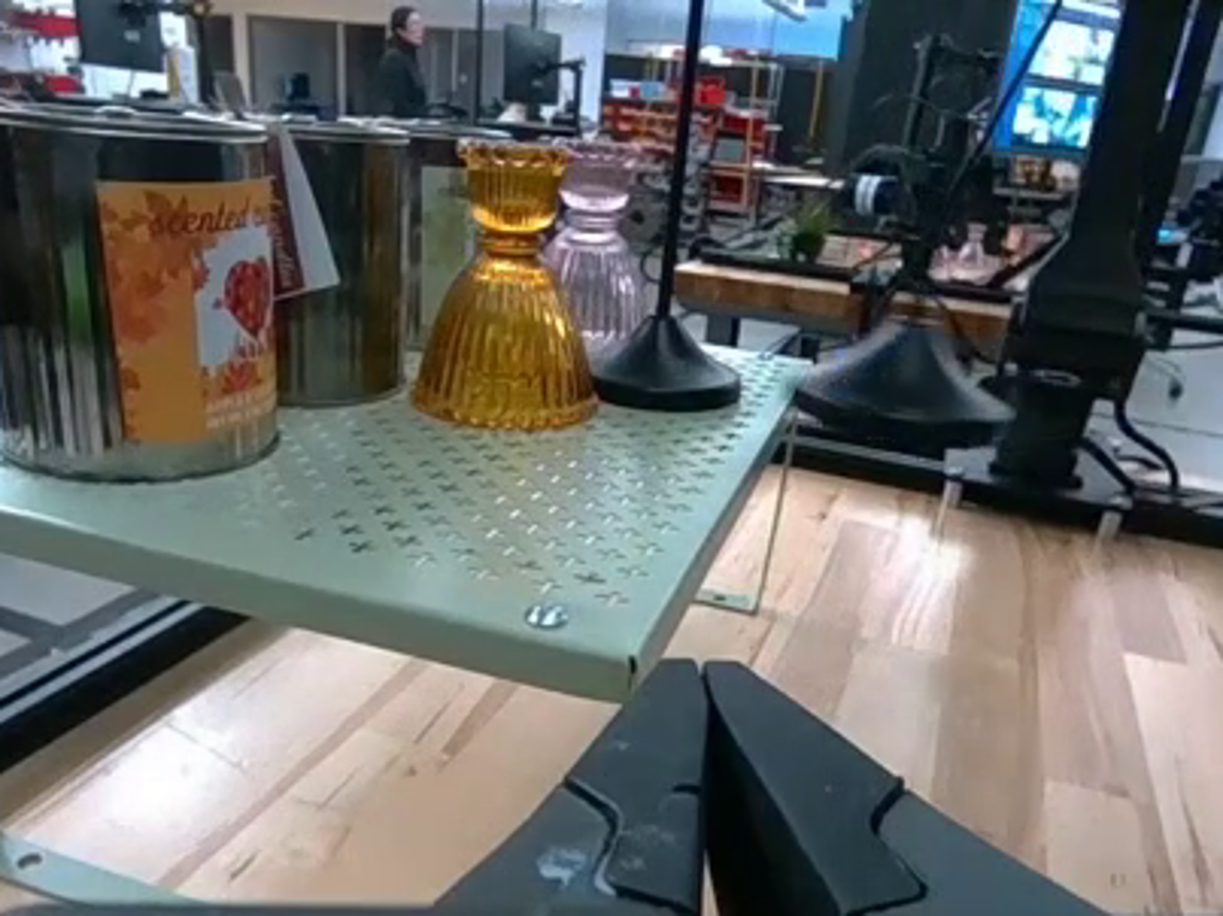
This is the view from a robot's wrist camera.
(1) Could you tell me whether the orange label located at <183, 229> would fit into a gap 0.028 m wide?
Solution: No.
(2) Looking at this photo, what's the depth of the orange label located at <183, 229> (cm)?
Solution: 24.7 cm.
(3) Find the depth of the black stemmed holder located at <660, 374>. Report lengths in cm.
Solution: 37.9 cm.
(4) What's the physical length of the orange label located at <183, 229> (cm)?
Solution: 6.6 cm.
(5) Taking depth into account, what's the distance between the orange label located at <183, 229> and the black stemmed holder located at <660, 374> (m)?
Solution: 0.183 m.
